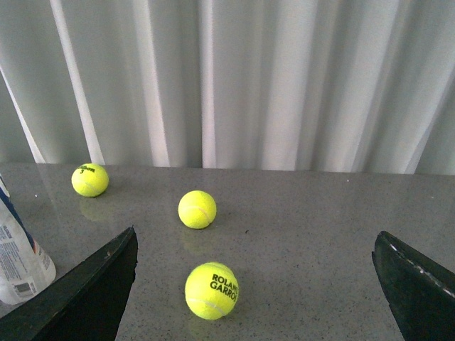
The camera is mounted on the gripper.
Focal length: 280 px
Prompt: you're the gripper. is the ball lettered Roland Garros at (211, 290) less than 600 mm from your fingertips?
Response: Yes.

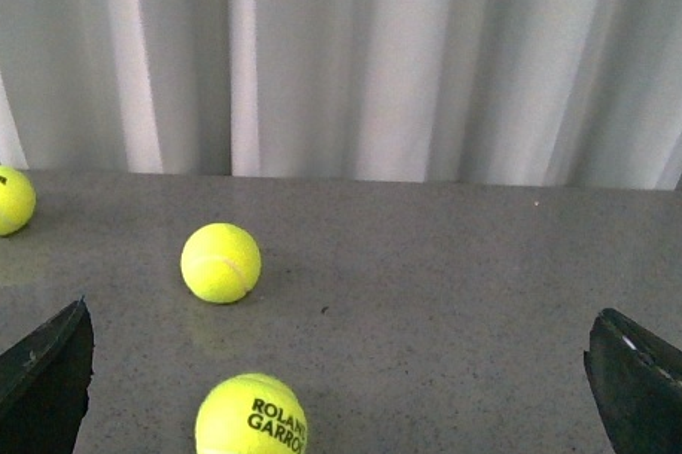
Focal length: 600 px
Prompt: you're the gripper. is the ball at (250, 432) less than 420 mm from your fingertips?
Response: Yes.

